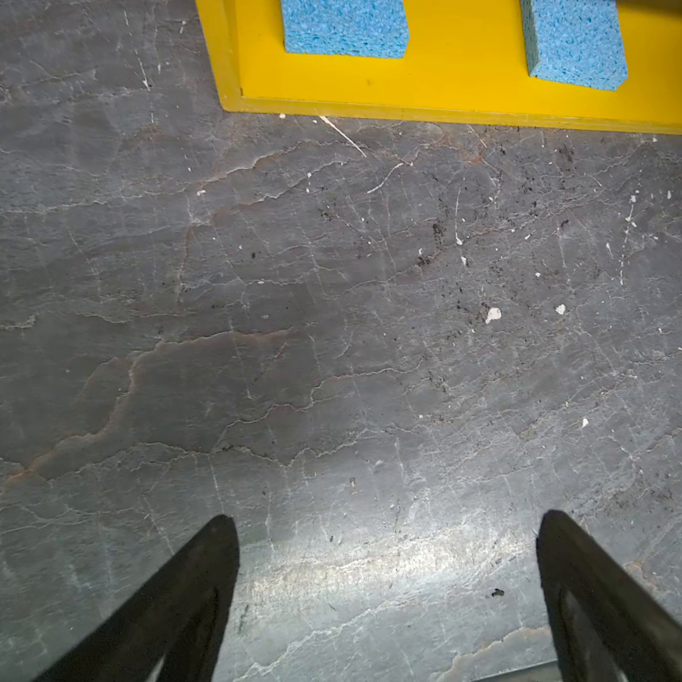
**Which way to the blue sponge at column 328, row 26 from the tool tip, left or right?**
Left

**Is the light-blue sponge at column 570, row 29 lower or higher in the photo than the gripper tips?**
Higher

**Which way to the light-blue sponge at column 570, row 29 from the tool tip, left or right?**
Right

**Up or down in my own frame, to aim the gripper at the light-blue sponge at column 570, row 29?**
Up

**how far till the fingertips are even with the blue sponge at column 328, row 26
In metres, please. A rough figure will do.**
~0.21 metres

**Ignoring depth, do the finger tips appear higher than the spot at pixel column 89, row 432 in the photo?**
No

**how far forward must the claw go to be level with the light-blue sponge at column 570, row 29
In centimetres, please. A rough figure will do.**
~27 centimetres

